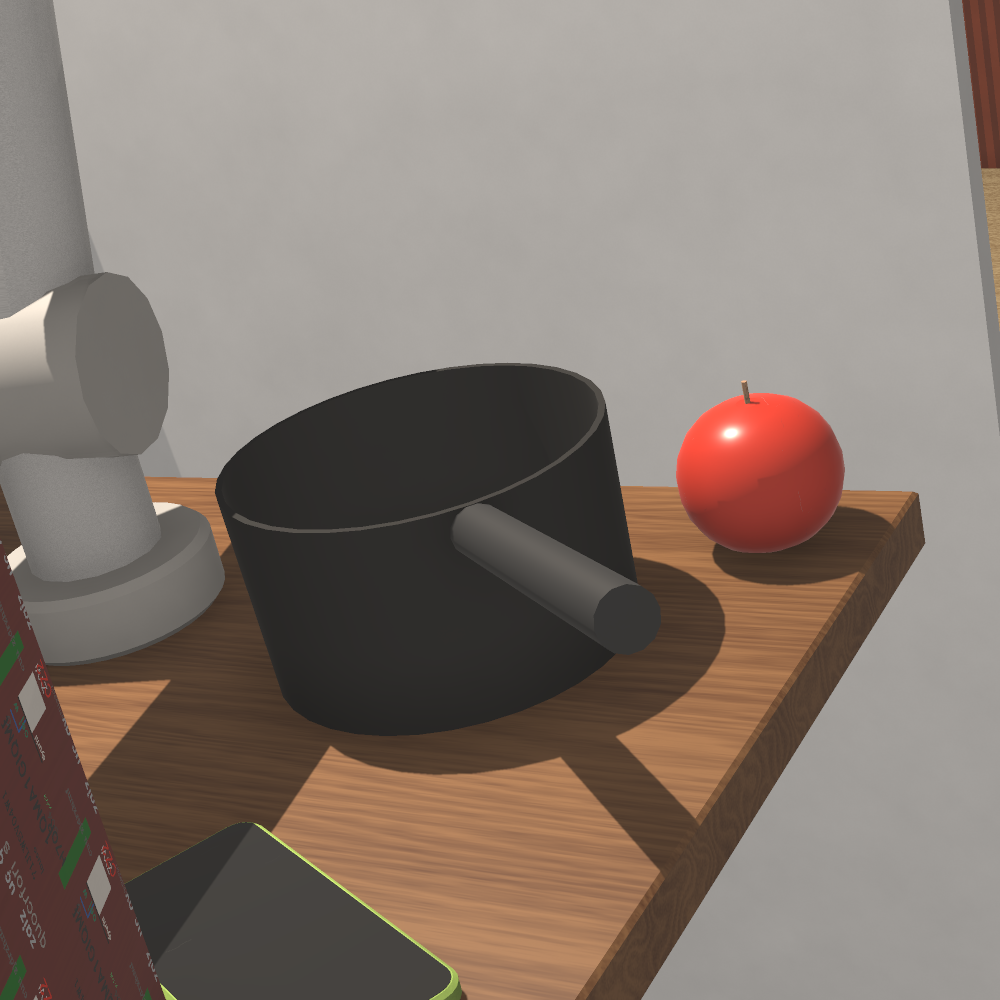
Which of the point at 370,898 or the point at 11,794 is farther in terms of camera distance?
the point at 370,898

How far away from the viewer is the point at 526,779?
0.710m

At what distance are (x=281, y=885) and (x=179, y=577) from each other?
0.837 ft

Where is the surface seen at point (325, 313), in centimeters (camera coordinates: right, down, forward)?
(-10.4, -11.1, 111.2)

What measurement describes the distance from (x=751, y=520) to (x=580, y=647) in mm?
100

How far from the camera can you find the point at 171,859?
0.697 metres

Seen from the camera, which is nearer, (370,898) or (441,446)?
(370,898)

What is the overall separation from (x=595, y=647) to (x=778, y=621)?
0.078 m

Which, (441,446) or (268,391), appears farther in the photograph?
(268,391)

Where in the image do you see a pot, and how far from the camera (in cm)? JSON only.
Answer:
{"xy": [419, 581], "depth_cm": 72.7}

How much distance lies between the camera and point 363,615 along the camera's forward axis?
73.7 cm

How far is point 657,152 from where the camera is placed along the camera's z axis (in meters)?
0.960

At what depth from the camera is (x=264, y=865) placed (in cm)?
68.0

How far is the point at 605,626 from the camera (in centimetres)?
56.1

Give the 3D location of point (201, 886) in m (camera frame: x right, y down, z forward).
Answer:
(-0.108, 0.140, 0.677)

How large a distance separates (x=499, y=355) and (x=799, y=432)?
0.973 ft

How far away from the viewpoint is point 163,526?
928 millimetres

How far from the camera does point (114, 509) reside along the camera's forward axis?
0.885 m
